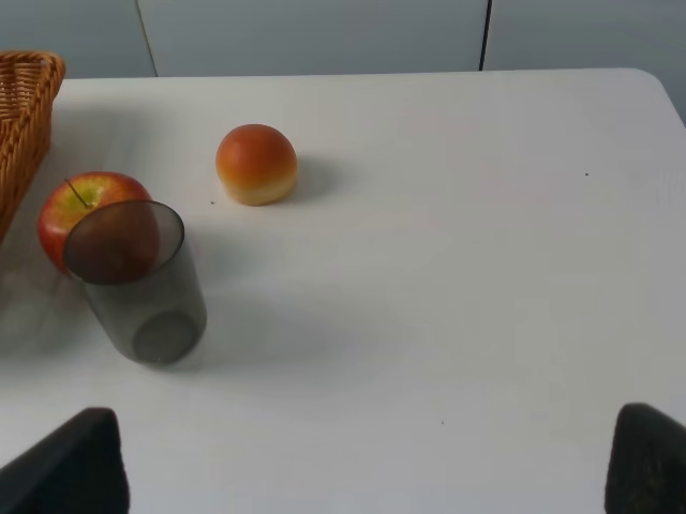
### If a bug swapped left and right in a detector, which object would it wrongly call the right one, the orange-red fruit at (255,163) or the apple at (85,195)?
the apple

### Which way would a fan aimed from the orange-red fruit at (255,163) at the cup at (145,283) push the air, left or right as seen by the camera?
left

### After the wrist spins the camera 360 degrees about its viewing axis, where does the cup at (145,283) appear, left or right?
left

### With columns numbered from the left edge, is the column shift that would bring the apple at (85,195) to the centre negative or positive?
positive

